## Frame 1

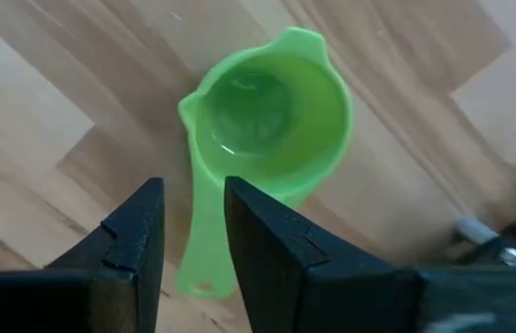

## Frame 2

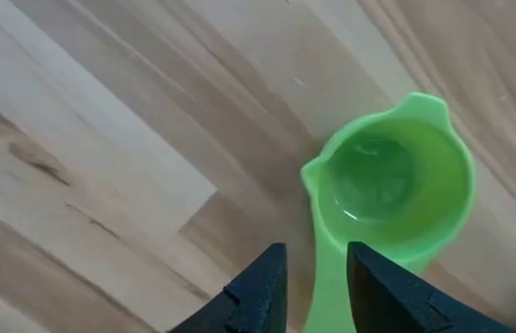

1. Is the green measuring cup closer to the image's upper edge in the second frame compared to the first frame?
No.
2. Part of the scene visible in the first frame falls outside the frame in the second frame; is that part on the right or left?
Right.
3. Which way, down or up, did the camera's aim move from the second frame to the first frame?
Down.
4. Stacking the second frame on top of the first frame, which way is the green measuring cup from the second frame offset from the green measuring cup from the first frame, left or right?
Right.
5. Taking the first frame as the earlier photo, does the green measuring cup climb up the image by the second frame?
No.
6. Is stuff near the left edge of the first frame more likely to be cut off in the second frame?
No.
